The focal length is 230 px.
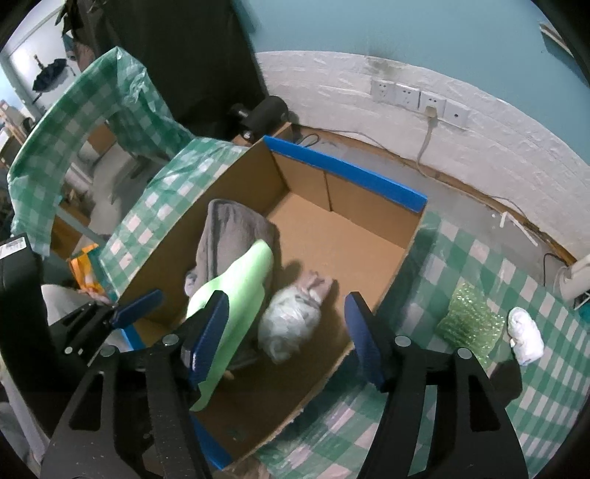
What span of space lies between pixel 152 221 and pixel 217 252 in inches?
10.77

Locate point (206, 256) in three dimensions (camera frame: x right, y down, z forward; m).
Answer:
(-0.090, 0.021, 0.248)

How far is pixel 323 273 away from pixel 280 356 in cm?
12.2

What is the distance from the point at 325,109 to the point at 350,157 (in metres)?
0.223

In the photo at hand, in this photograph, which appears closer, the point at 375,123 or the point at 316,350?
the point at 316,350

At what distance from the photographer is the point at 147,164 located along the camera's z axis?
123.7 cm

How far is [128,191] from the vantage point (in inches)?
45.91

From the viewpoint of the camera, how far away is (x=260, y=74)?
0.807m

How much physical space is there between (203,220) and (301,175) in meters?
0.143

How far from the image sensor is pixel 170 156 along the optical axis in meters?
0.583

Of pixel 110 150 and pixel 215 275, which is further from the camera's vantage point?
pixel 110 150

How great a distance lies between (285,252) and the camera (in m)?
0.316

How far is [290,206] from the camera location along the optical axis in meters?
0.350

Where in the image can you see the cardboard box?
(380,295)

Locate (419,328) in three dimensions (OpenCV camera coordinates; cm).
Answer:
(15.3, 10.3, 21.1)

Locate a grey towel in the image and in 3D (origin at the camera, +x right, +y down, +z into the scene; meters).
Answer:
(231,236), at (-0.064, -0.002, 0.262)

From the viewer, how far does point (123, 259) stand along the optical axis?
39.4cm

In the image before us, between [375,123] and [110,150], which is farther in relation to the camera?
[110,150]

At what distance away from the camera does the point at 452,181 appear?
0.669 metres
